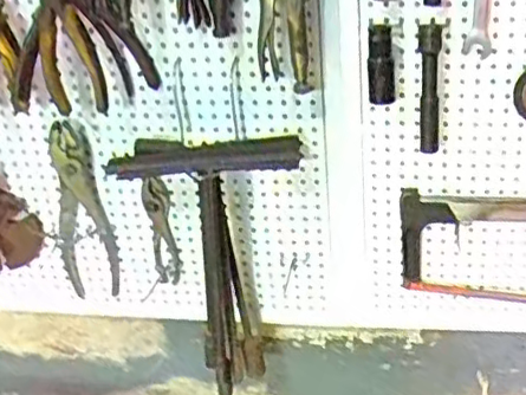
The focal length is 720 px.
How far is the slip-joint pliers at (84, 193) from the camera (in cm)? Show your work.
Edges: (59, 120), (82, 297)
Real size parallel to the image plane ≈ 21.8 cm
Apparent size = √((82 − 59)² + (297 − 120)²) = 178 px
Distance from the camera = focal length × real size ÷ apparent size = 720 × 21.8 ÷ 178 = 88.2 cm
